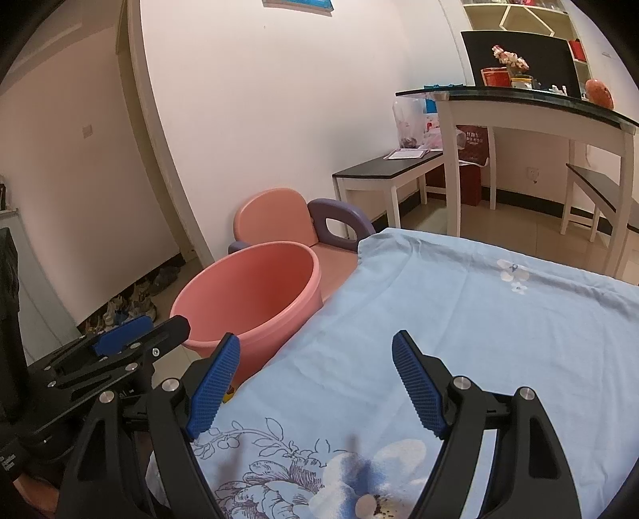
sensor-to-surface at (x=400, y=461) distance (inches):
5.1
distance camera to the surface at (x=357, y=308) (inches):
10.6
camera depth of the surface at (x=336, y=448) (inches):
5.9
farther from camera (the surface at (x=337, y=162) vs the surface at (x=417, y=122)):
surface at (x=417, y=122)
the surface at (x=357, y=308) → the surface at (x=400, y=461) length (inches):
6.7
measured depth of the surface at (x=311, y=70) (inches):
32.1
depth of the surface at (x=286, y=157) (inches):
34.9
